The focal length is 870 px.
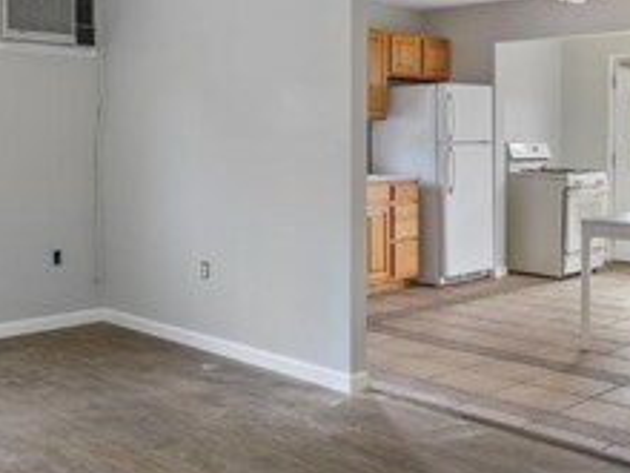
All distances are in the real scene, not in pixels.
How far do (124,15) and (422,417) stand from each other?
3041 millimetres

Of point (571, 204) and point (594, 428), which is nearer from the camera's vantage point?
point (594, 428)

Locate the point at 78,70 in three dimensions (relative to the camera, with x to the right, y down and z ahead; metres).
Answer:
(-1.52, -1.06, 5.38)

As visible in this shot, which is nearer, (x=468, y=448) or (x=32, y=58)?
(x=468, y=448)

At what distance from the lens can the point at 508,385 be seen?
443 cm

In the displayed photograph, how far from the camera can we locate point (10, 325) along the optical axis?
519 cm

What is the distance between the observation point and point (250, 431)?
12.2 feet

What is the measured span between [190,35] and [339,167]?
134 centimetres

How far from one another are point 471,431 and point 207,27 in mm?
2553

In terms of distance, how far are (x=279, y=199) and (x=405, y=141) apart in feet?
9.83

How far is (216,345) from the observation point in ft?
16.2

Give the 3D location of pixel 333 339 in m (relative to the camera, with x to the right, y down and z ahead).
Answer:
(0.07, 0.49, 4.38)

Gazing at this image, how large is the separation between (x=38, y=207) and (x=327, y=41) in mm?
2192

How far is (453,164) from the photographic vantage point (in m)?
7.24

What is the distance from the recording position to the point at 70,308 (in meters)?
5.52

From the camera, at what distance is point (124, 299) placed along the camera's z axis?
218 inches

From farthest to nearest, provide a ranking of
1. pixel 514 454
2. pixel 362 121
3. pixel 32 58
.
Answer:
pixel 32 58, pixel 362 121, pixel 514 454

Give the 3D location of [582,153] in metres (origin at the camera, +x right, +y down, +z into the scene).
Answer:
(2.58, -0.84, 8.82)

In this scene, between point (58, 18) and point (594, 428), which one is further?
point (58, 18)

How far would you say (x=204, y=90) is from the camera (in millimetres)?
4888

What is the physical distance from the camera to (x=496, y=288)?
23.7 feet

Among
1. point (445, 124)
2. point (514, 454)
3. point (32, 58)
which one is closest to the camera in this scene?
point (514, 454)

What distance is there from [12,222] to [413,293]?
10.4 feet
